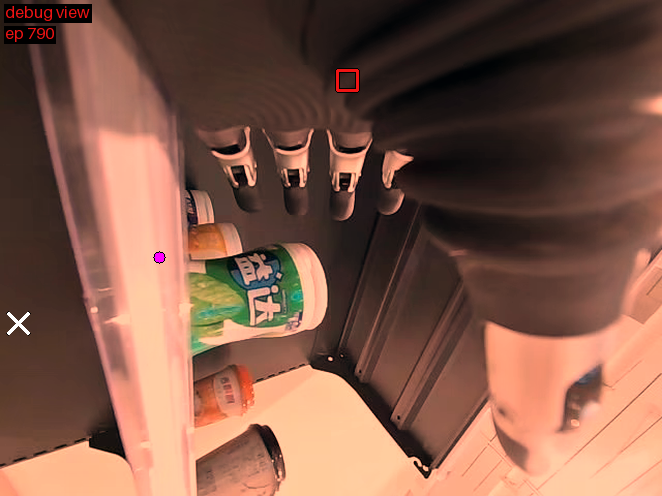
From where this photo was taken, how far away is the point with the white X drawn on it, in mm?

It's about 322 mm away.

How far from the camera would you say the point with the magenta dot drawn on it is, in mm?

The point with the magenta dot drawn on it sits about 105 mm away.

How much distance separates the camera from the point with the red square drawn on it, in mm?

The point with the red square drawn on it sits about 61 mm away.

